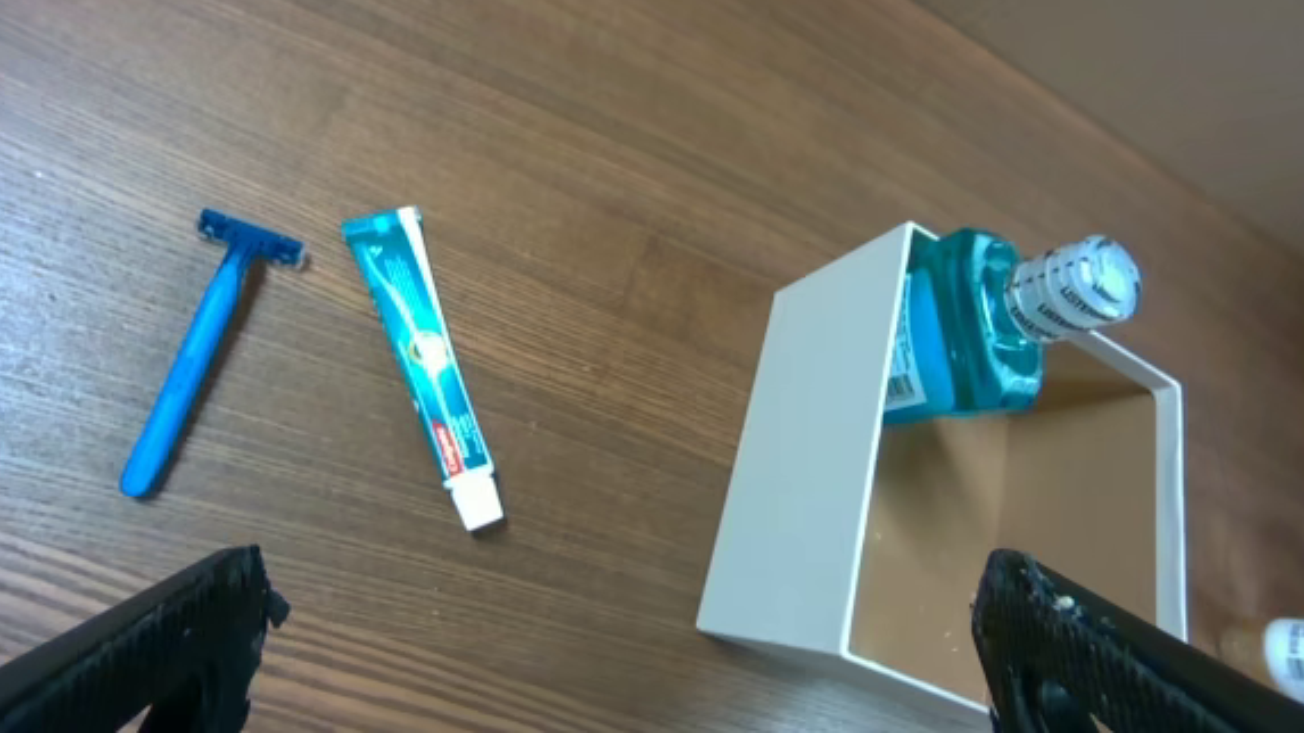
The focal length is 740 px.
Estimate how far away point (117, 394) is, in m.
0.274
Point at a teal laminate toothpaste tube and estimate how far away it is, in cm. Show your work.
Pixel: (383, 235)
Endpoints: (377, 214), (500, 518)
Apparent size = √((500 − 377)² + (518 − 214)²) = 328 px
Physical size ≈ 14.2 cm
Depth = focal length × physical size / apparent size = 740 × 14.2 / 328 = 32.0 cm
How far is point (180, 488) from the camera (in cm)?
27.4
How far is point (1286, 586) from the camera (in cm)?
53.1
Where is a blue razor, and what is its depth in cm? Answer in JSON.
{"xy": [251, 242], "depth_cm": 29.7}
